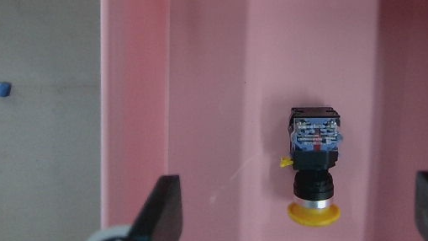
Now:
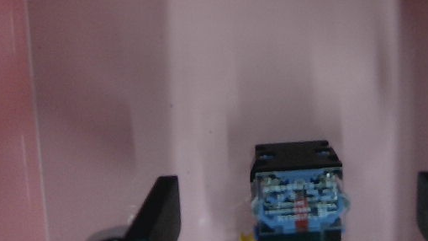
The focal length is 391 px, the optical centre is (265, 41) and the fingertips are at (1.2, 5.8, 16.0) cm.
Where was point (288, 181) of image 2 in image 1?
[310, 123]
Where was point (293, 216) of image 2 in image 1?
[313, 142]
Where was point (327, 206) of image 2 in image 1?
[331, 138]
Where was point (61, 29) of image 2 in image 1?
[187, 37]
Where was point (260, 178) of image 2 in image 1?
[296, 121]
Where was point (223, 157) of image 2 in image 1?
[272, 113]
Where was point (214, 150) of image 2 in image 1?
[267, 109]
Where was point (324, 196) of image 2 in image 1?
[329, 133]
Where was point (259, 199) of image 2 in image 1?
[295, 132]
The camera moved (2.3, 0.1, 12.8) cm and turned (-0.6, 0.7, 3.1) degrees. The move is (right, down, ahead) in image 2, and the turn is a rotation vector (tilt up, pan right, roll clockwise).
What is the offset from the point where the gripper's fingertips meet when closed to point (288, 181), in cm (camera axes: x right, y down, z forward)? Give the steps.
Same point in image 1: (310, 123)
Lens distortion: small
Corrected for the turn = (310, 123) rotated by (0.6, -0.7, -3.1) degrees = (309, 116)
Parallax in y = 116 - 181 = -65 px
Pixels from centre = 116 - 41 = 75 px
Depth = (focal length × move down - pixels from centre × move ahead) / parallax = (391 × 0.1 - 75 × 12.8) / (-65) = (39.1 - 960) / (-65) = -920.9 / (-65) = 14.2 cm
Right of the camera = (x - centre x) × depth / focal length = (288 - 265) × 14.2 / 391 = 0.8 cm
Down from the camera = (y - centre y) × depth / focal length = (181 - 41) × 14.2 / 391 = 5.1 cm
Offset = (right, down, depth) - fingertips = (0.8, 5.1, 14.2) - (1.2, 5.8, 16.0) = (-0.4, -0.7, -1.8) cm
Between the fingers? yes
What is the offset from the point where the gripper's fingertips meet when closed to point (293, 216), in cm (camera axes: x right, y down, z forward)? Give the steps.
Same point in image 1: (313, 142)
Lens distortion: small
Corrected for the turn = (313, 142) rotated by (0.6, -0.7, -3.1) degrees = (313, 135)
Parallax in y = 135 - 216 = -81 px
Pixels from centre = 135 - 41 = 94 px
Depth = (focal length × move down - pixels from centre × move ahead) / parallax = (391 × 0.1 - 94 × 12.8) / (-81) = (39.1 - 1203.2) / (-81) = -1164.1 / (-81) = 14.4 cm
Right of the camera = (x - centre x) × depth / focal length = (293 - 265) × 14.4 / 391 = 1.0 cm
Down from the camera = (y - centre y) × depth / focal length = (216 - 41) × 14.4 / 391 = 6.4 cm
Offset = (right, down, depth) - fingertips = (1.0, 6.4, 14.4) - (1.2, 5.8, 16.0) = (-0.2, 0.6, -1.6) cm
Between the fingers? yes
